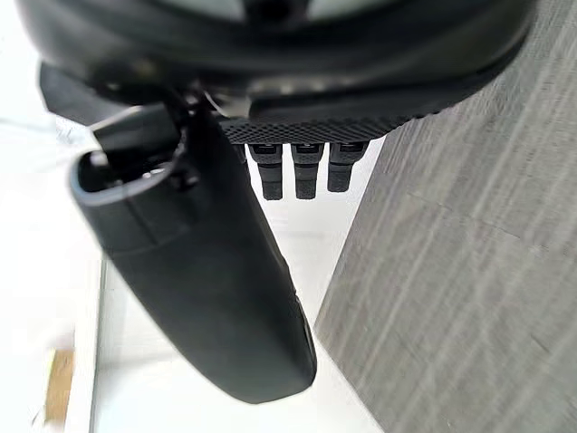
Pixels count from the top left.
Input: Say which is nearer to the lens: pixel (257, 216) or pixel (561, 185).
Output: Pixel (257, 216)
Input: What's the distance from my viewpoint to pixel (540, 191)?
Output: 527 millimeters
Input: I want to know how far pixel (257, 311) is from the camera.
Output: 62 millimeters
Input: Depth to pixel (370, 388), please.
Output: 833 millimeters
